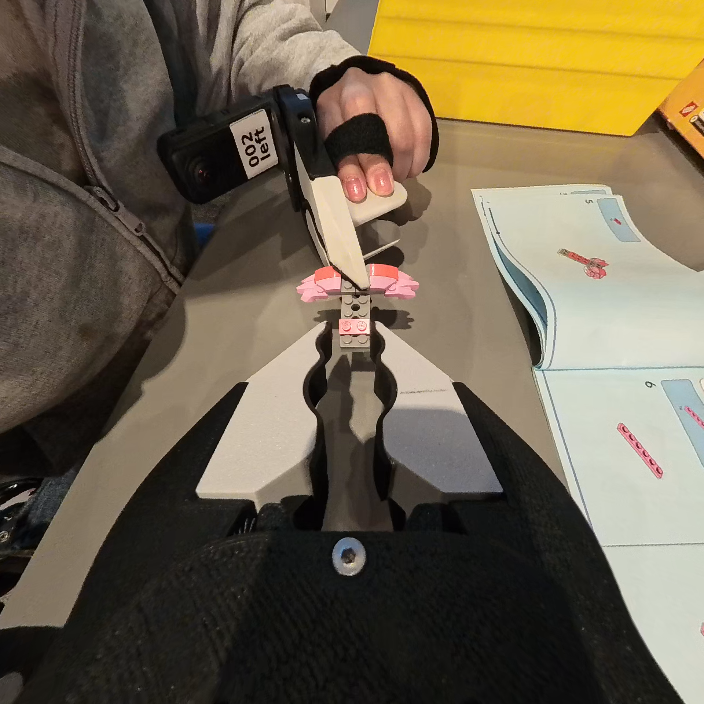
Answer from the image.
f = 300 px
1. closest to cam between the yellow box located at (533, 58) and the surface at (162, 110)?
the surface at (162, 110)
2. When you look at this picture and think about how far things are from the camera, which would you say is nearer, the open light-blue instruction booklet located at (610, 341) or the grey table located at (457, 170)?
the open light-blue instruction booklet
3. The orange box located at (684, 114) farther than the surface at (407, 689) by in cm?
25.6 centimetres
